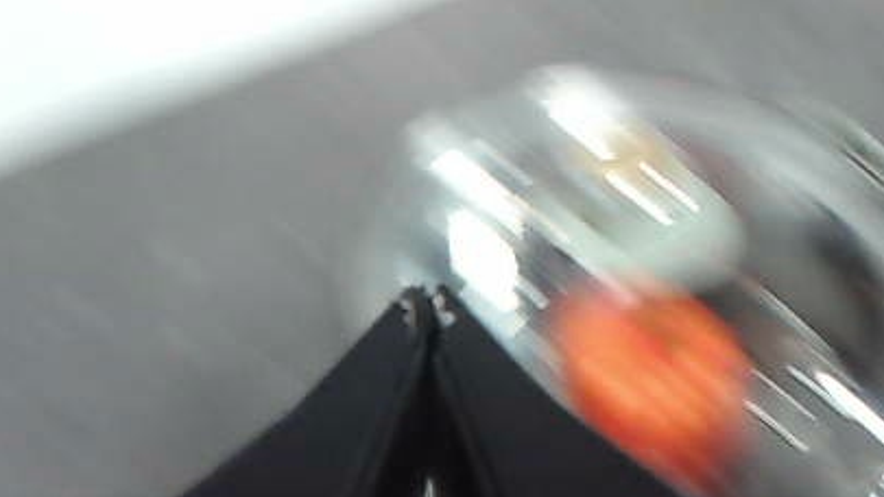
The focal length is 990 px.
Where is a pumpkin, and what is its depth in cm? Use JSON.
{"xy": [653, 376], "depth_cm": 42.4}
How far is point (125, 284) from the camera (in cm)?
67.4
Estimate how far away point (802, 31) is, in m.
0.783
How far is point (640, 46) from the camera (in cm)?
80.1
